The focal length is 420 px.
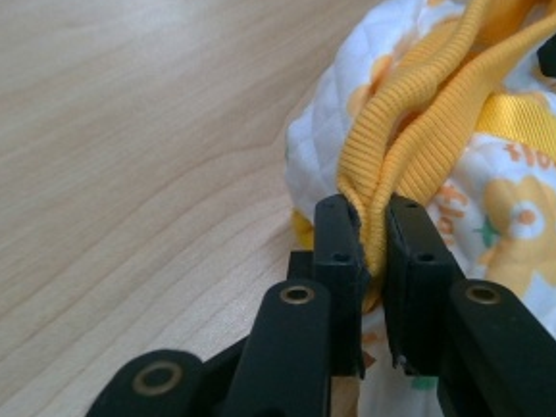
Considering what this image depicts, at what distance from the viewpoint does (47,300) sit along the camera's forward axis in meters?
0.14

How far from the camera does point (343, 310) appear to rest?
0.07 m

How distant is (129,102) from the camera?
183 millimetres

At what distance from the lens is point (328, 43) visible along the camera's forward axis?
21.4 cm

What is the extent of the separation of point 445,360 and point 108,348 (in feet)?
0.35

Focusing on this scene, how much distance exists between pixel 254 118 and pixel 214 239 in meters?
0.06

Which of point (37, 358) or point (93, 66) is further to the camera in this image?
point (93, 66)

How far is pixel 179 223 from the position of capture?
0.16 meters

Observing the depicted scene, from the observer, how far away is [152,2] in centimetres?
21.6

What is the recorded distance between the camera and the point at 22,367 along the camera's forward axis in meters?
0.13

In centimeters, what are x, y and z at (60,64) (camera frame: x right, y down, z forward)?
(-9.3, -6.3, 19.1)

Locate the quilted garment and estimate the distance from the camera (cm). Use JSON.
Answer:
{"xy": [533, 214], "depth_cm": 8.1}

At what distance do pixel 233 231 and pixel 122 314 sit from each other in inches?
1.80

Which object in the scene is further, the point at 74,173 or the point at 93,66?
the point at 93,66

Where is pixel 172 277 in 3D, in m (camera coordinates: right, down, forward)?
(-0.036, 0.024, 0.148)

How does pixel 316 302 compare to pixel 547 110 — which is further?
pixel 547 110

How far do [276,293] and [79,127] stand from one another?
137 mm

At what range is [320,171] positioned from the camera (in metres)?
0.11
